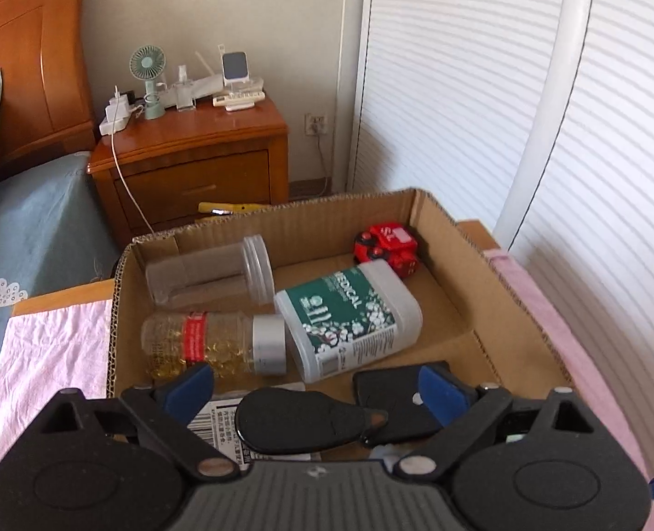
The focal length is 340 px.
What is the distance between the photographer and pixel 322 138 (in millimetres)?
1235

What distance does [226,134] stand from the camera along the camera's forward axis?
2.312 feet

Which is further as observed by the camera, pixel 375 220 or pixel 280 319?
pixel 375 220

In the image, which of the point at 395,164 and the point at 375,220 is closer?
the point at 375,220

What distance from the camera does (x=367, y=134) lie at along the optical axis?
44.15 inches

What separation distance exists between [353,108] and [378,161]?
245 millimetres

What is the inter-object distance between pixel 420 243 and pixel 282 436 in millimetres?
215

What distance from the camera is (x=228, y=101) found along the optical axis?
794 mm

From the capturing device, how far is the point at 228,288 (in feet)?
0.793

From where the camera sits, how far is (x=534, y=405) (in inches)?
3.18

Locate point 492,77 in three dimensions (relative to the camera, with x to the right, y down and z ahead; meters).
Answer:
(0.321, -0.367, 0.536)

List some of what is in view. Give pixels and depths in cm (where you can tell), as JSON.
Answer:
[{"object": "glossy black oval case", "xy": [306, 419], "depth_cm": 17.7}, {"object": "clear empty plastic jar", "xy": [210, 275]}, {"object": "flat black pouch", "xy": [393, 390], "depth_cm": 20.5}, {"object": "green flowered label", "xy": [347, 316], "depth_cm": 21.0}, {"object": "silver cap", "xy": [269, 345], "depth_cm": 19.9}]

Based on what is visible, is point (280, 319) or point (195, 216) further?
point (195, 216)

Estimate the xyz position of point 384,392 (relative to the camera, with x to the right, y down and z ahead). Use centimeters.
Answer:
(3.7, 8.0, 20.3)

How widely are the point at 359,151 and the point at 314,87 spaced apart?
0.943 ft

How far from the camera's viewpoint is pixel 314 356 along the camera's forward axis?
19.3 cm

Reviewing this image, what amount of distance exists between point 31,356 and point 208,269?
208mm

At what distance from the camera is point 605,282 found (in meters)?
0.380
